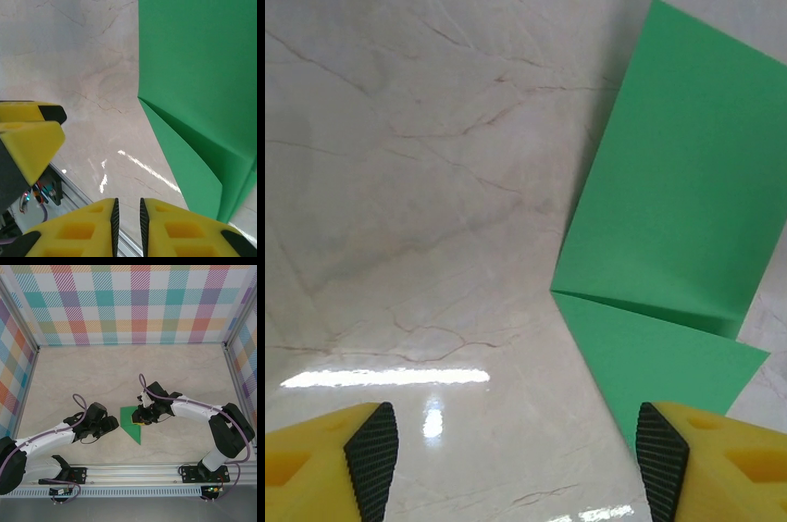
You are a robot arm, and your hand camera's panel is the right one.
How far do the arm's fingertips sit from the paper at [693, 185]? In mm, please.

109 mm

